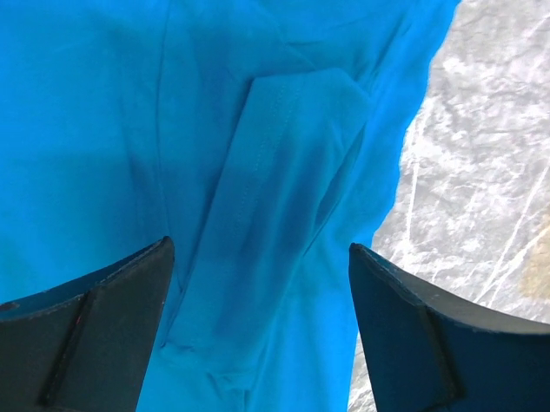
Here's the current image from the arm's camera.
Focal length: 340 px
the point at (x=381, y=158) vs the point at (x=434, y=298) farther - the point at (x=381, y=158)
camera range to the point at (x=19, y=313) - 6.8 cm
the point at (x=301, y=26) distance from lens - 16.3 cm
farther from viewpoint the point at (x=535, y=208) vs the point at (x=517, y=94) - the point at (x=535, y=208)
